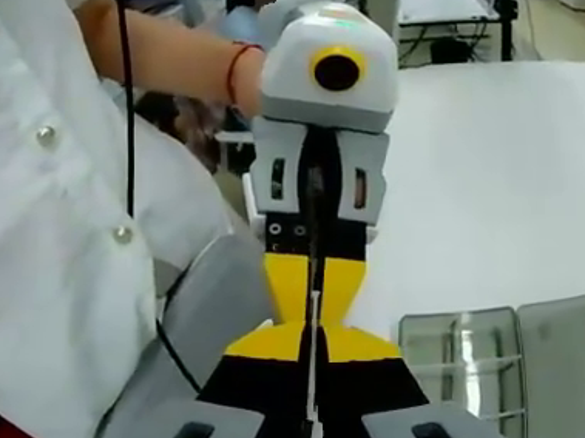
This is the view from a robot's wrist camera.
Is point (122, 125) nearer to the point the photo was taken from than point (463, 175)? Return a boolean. True
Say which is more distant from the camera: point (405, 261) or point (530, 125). Point (530, 125)
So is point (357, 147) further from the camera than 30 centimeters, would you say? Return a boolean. False
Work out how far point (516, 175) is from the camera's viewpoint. 40 centimeters
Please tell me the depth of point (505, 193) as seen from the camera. 39 centimeters
